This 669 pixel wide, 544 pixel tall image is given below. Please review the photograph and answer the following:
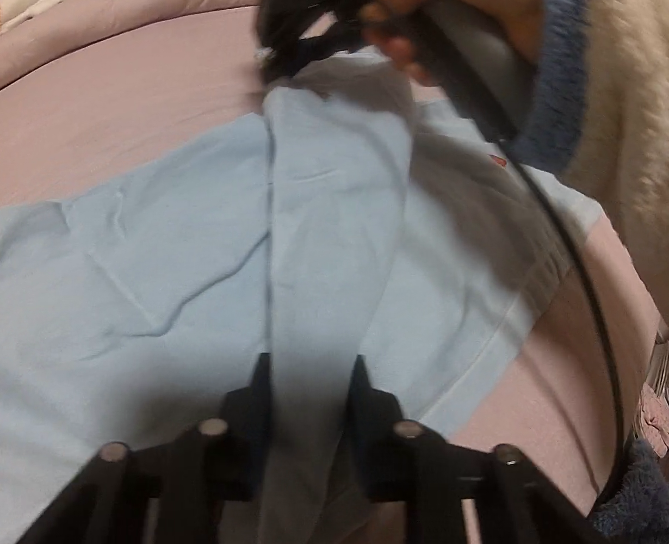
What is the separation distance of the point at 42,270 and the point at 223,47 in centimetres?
27.5

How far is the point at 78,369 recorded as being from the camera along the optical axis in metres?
0.087

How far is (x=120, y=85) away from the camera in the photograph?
208 millimetres

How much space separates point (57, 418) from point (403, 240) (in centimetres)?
16.3

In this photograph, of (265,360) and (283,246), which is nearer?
(265,360)

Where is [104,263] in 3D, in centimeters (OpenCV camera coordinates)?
(-9.4, -0.4, 11.2)

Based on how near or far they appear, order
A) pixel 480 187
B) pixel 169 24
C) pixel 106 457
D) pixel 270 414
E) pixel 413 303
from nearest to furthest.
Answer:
pixel 106 457 < pixel 270 414 < pixel 413 303 < pixel 480 187 < pixel 169 24

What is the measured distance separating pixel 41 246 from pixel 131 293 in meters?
0.058

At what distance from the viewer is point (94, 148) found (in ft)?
0.531

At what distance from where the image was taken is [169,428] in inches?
3.59

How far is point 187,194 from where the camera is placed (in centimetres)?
14.2

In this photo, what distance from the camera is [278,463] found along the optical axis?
93 millimetres

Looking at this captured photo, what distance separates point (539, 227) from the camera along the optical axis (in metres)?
0.187

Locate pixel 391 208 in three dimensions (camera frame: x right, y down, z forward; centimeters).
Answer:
(2.7, -2.9, 15.1)

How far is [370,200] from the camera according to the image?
0.493 ft

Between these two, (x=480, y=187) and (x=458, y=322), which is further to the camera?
(x=480, y=187)

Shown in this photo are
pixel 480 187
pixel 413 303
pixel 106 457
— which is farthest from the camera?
pixel 480 187

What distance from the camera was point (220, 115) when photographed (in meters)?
0.192

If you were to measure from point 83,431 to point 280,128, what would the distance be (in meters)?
0.168

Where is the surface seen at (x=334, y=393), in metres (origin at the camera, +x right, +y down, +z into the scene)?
(0.000, 0.041, 0.107)

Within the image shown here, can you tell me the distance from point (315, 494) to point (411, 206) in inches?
5.49

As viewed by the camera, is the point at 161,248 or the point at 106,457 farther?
the point at 161,248
